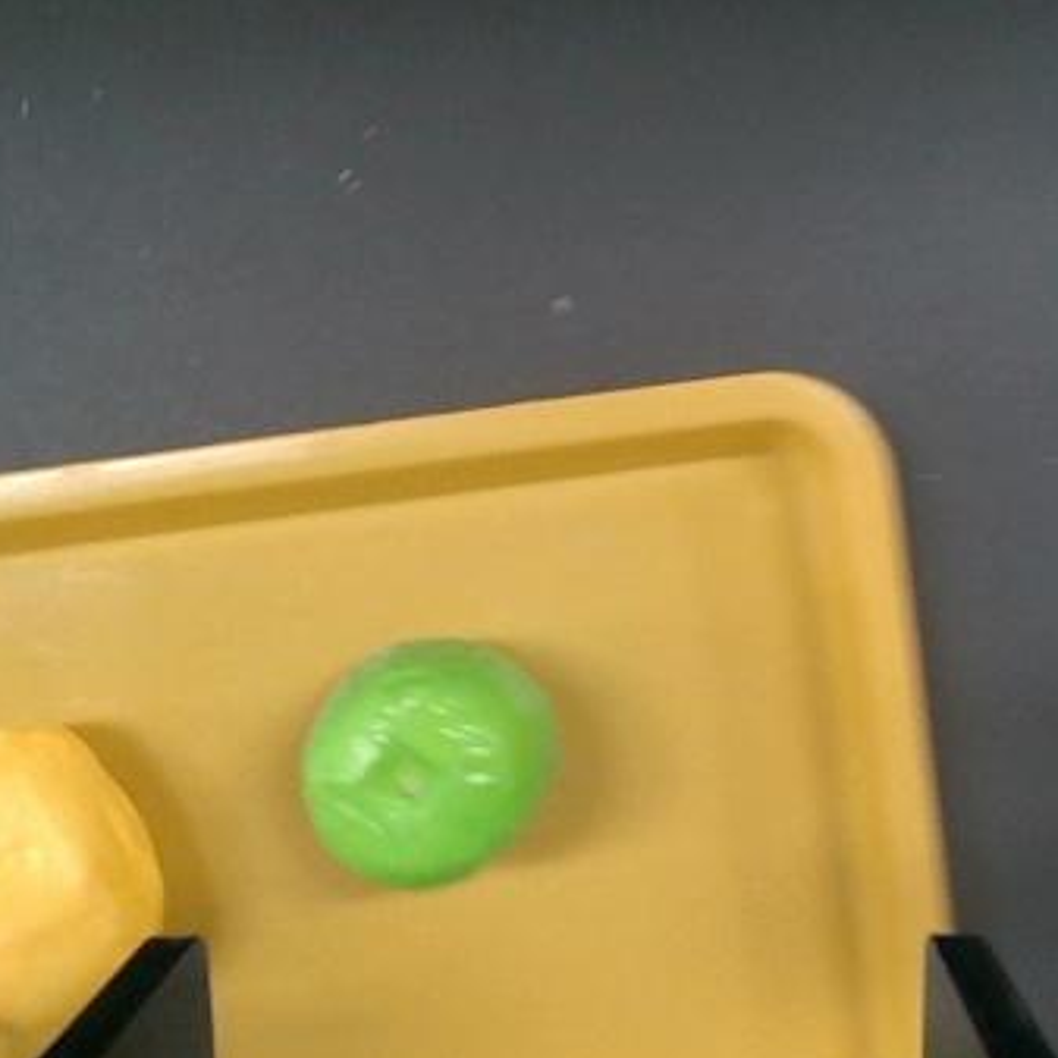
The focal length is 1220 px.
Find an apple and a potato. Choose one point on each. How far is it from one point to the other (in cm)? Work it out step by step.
Apple: at (431, 764), depth ≈ 33.4 cm
Potato: at (23, 874), depth ≈ 34.4 cm
Offset in the image plane ≈ 12.3 cm
Depth offset = 34.4 - 33.4 = 1.0 cm
Distance = √(offset in the image plane² + depth offset²) = √(12.3² + 1.0²) = 12.3 cm
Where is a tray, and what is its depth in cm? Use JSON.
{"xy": [802, 736], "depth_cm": 39.9}
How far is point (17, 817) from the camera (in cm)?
34.4
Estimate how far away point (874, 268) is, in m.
0.396
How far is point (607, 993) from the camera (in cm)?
39.9
